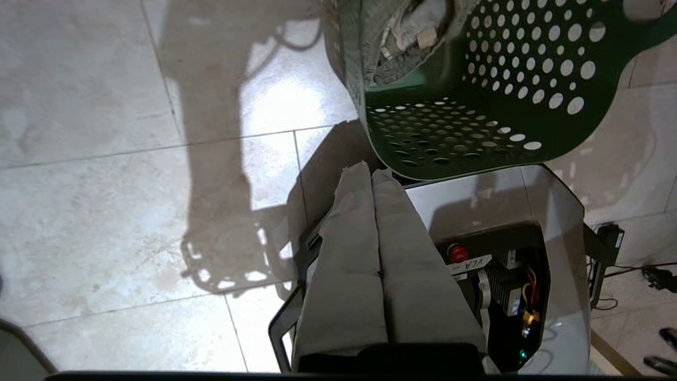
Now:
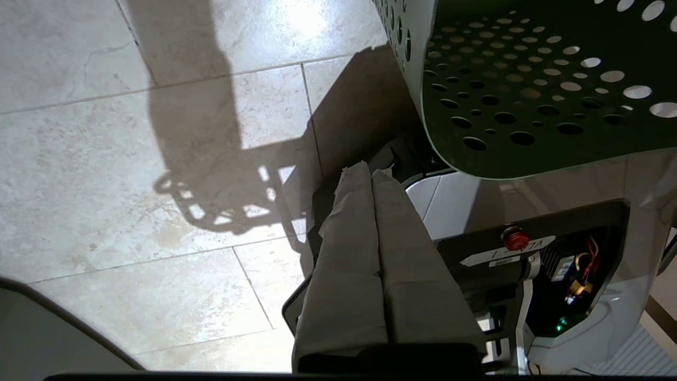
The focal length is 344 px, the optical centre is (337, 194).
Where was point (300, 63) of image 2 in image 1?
[293, 131]
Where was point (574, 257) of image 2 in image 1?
[521, 289]
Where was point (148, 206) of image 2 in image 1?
[155, 247]
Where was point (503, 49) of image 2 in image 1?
[436, 117]
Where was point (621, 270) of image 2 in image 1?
[555, 296]
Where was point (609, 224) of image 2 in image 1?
[532, 247]
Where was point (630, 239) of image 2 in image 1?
[552, 260]
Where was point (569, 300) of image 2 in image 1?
[525, 334]
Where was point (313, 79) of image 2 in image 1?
[302, 143]
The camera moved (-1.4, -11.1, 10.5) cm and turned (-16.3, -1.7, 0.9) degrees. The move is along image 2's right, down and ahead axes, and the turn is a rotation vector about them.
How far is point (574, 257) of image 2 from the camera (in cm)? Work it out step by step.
Match in image 1: (521, 289)
Lens distortion: small
With the camera's turn undone = (521, 289) rotated by (16.3, 1.7, -0.9) degrees = (528, 187)
Shift in y = 187 - 257 = -70 px
Pixels from centre = 187 - 194 = -7 px
Depth = (focal length * move down - pixels from centre * move ahead) / shift = (344 * (-11.1) - (-7) * 10.5) / (-70) = (-3818.4 - (-73.5)) / (-70) = -3744.9 / (-70) = 53.5 cm
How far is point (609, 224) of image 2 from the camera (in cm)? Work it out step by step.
Match in image 1: (532, 247)
Lens distortion: small
With the camera's turn undone = (532, 247) rotated by (16.3, 1.7, -0.9) degrees = (545, 145)
Shift in y = 145 - 224 = -79 px
Pixels from centre = 145 - 194 = -49 px
Depth = (focal length * move down - pixels from centre * move ahead) / shift = (344 * (-11.1) - (-49) * 10.5) / (-79) = (-3818.4 - (-514.5)) / (-79) = -3303.9 / (-79) = 41.8 cm
